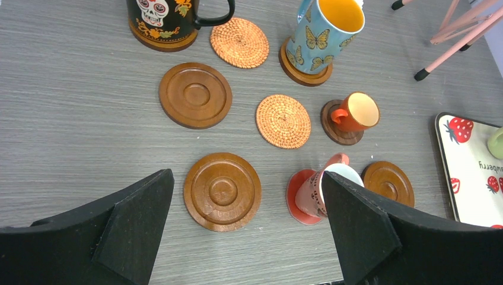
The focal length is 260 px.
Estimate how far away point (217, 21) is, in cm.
39.0
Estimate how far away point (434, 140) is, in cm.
53.4
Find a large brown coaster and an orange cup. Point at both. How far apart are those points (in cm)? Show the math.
Large brown coaster: pixel (387, 181), depth ≈ 44.8 cm
Orange cup: pixel (357, 116), depth ≈ 40.5 cm
Difference in the image plane ≈ 13.1 cm
Depth difference = 44.8 − 40.5 = 4.3 cm
Distance = √(difference in the image plane² + depth difference²) = √(13.1² + 4.3²) = 13.8 cm
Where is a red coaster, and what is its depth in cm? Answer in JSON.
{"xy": [308, 221], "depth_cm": 38.6}
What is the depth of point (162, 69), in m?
0.40
